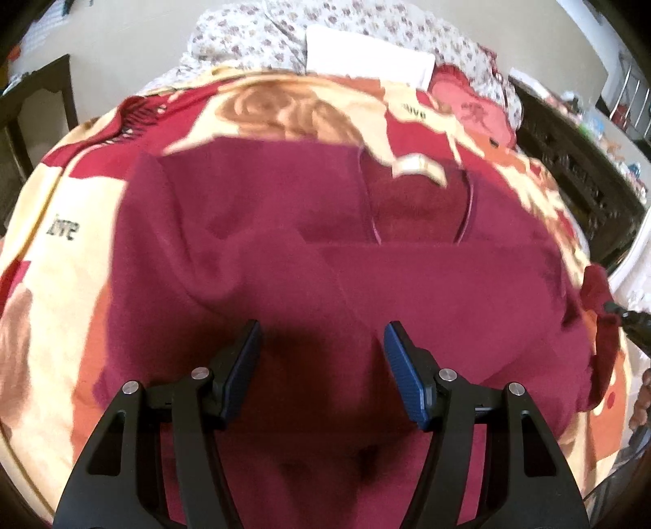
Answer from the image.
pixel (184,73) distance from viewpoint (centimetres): 53
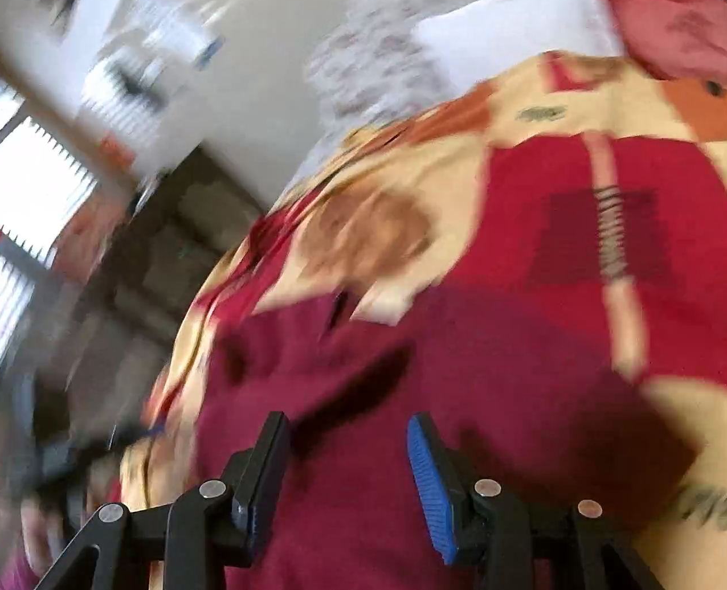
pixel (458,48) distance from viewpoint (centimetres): 58
